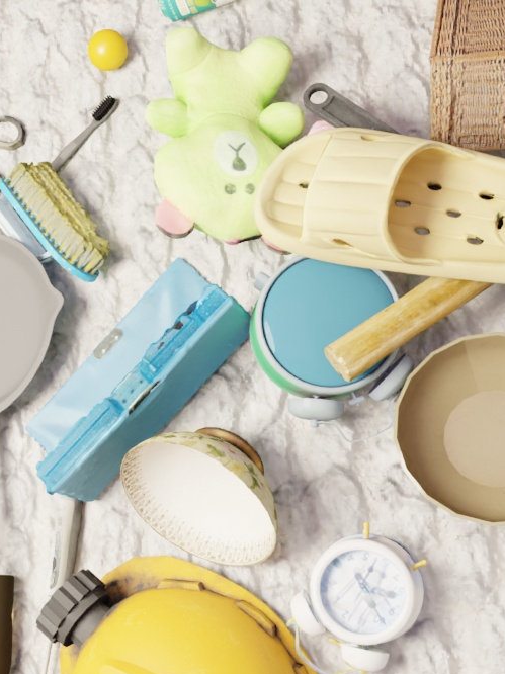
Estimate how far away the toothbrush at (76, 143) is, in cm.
95.0
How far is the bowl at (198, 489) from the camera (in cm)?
78.9
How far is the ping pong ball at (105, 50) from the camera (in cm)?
93.7
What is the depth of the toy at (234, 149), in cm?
84.5
